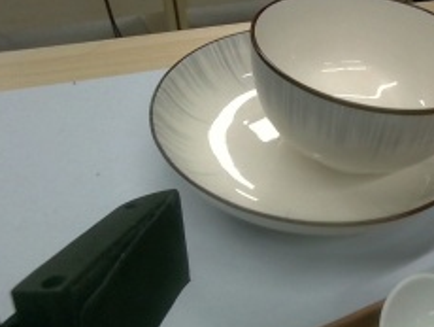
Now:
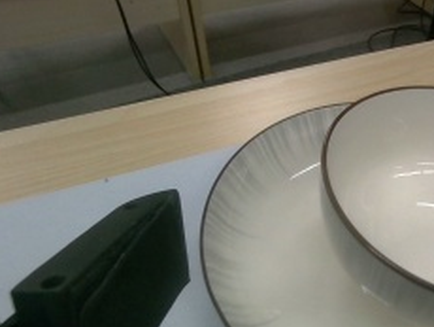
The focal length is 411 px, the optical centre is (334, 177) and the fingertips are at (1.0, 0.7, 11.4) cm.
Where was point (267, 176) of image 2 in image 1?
[218, 78]
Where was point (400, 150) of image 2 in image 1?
[326, 48]
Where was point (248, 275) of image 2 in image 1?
[198, 145]
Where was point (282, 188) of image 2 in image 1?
[230, 88]
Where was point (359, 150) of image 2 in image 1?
[289, 44]
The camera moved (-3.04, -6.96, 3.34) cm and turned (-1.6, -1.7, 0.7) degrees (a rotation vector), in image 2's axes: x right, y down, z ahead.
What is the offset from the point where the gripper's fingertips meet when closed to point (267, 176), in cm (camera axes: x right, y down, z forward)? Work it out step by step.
In image 1: (218, 78)
Lens distortion: small
Corrected for the turn = (218, 78) rotated by (1.6, 1.7, -0.7) degrees = (229, 68)
Parallax in y = 68 - 176 = -108 px
Pixels from centre = 68 - 177 = -109 px
Depth = (focal length * move down - pixels from centre * move ahead) / parallax = (411 * (-6.96) - (-109) * 3.34) / (-108) = (-2860.56 - (-364.06)) / (-108) = -2496.5 / (-108) = 23.1 cm
Right of the camera = (x - centre x) * depth / focal length = (267 - 334) * 23.1 / 411 = -3.8 cm
Down from the camera = (y - centre y) * depth / focal length = (176 - 177) * 23.1 / 411 = -0.1 cm
Offset = (right, down, depth) - fingertips = (-3.8, -0.1, 23.1) - (1.0, 0.7, 11.4) = (-4.8, -0.8, 11.7) cm
Would the fingertips close on that exact spot? no
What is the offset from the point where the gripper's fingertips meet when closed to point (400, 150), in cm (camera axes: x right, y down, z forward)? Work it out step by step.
In image 1: (326, 48)
Lens distortion: small
Corrected for the turn = (326, 48) rotated by (1.6, 1.7, -0.7) degrees = (337, 35)
Parallax in y = 35 - 150 = -115 px
Pixels from centre = 35 - 177 = -142 px
Depth = (focal length * move down - pixels from centre * move ahead) / parallax = (411 * (-6.96) - (-142) * 3.34) / (-115) = (-2860.56 - (-474.28)) / (-115) = -2386.28 / (-115) = 20.8 cm
Right of the camera = (x - centre x) * depth / focal length = (400 - 334) * 20.8 / 411 = 3.3 cm
Down from the camera = (y - centre y) * depth / focal length = (150 - 177) * 20.8 / 411 = -1.4 cm
Offset = (right, down, depth) - fingertips = (3.3, -1.4, 20.8) - (1.0, 0.7, 11.4) = (2.3, -2.1, 9.4) cm
Would the fingertips close on that exact spot? no
